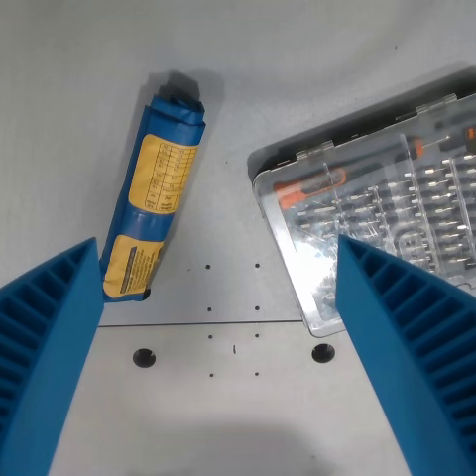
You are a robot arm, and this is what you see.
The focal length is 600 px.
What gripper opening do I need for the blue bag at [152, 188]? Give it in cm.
3.8 cm
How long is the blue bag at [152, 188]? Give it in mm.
151 mm
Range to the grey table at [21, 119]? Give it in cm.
39.0 cm
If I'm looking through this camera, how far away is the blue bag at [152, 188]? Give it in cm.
37.9 cm
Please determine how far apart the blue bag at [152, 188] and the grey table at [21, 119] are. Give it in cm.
9.8 cm
